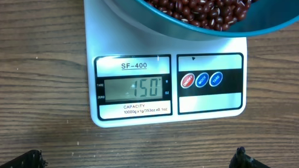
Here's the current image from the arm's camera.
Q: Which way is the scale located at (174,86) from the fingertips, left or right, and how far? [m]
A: 0.032m right
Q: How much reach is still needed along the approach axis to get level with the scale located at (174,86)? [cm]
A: 9.6cm
